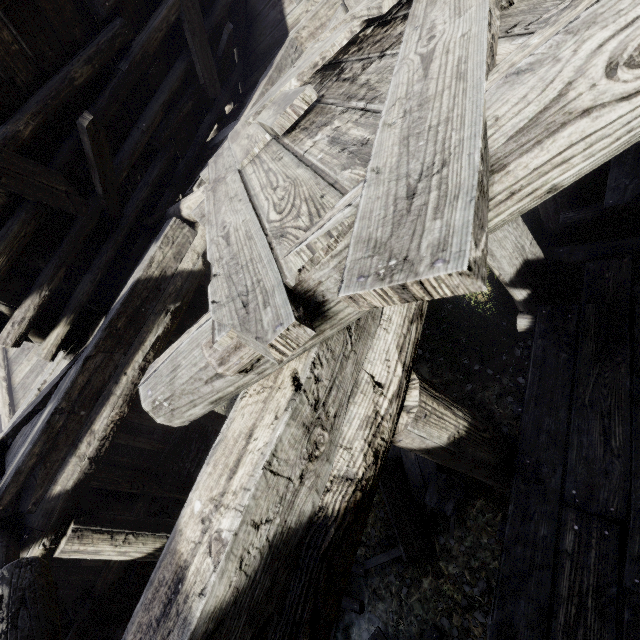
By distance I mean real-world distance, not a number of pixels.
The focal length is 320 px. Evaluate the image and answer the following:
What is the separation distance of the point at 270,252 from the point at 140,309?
13.2 ft

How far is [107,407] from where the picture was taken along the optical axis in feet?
14.2

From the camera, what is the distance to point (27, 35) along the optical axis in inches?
124

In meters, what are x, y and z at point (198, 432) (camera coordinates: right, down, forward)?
(-3.07, 2.85, 8.09)

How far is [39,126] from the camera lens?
11.1ft

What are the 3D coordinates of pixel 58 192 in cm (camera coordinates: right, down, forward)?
(-297, -145, 363)

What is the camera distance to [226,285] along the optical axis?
1.46 metres

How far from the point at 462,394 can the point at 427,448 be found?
4771 millimetres

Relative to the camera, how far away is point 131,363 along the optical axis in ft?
14.8

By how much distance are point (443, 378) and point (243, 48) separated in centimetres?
842

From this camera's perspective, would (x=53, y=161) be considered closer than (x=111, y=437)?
Yes

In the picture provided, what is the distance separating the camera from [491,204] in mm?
984

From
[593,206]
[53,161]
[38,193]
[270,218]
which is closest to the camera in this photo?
[270,218]

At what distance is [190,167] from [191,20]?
231 centimetres

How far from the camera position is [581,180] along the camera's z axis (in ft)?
15.1

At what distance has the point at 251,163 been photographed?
262cm

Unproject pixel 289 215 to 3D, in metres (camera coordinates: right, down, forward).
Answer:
(-0.14, -0.49, 1.51)

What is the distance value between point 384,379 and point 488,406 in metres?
5.31

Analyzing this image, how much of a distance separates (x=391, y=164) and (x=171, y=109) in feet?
20.6

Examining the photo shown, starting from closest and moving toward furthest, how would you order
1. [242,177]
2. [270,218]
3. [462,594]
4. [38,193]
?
[270,218] < [242,177] < [38,193] < [462,594]

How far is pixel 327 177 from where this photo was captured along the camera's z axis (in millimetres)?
1479

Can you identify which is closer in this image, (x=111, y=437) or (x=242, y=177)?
(x=242, y=177)

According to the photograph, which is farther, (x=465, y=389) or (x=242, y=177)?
(x=465, y=389)
